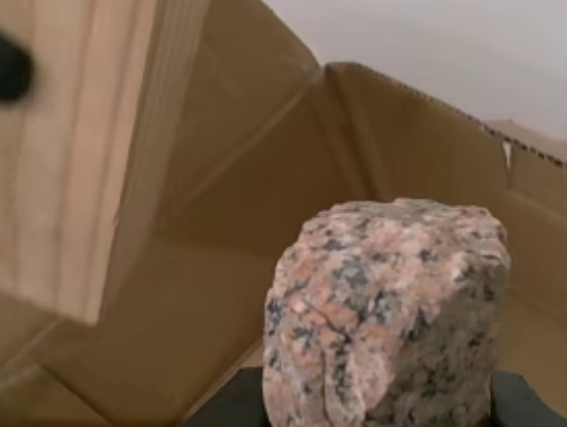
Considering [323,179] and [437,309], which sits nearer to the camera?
[437,309]

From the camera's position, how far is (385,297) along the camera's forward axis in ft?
0.282

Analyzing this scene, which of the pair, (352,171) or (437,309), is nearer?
(437,309)

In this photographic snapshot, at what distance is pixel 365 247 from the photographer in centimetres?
9.2

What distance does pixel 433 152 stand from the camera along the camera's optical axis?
0.319 metres

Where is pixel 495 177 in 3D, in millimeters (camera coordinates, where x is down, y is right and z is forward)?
(-13, 79, 299)

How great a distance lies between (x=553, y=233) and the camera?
0.974ft

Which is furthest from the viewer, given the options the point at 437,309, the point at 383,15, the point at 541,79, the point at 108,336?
the point at 383,15

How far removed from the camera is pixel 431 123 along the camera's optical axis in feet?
1.005

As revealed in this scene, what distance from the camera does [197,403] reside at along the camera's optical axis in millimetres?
385

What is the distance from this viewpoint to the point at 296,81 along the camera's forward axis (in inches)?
12.10

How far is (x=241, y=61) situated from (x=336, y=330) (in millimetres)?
220

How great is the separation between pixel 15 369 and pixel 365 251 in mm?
255

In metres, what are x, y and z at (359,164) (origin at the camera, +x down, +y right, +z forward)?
(-0.020, 0.032, 0.346)

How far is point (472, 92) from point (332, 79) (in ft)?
0.475

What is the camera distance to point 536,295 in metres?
0.336

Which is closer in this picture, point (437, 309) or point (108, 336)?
point (437, 309)

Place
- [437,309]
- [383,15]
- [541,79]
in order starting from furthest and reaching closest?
1. [383,15]
2. [541,79]
3. [437,309]

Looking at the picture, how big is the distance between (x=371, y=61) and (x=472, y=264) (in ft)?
1.315

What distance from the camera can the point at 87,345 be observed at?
0.328m

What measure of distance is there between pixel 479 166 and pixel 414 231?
21.7 cm

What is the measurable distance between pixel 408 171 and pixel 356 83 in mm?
48

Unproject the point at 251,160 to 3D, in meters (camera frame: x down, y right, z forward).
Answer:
(-0.020, -0.012, 0.316)
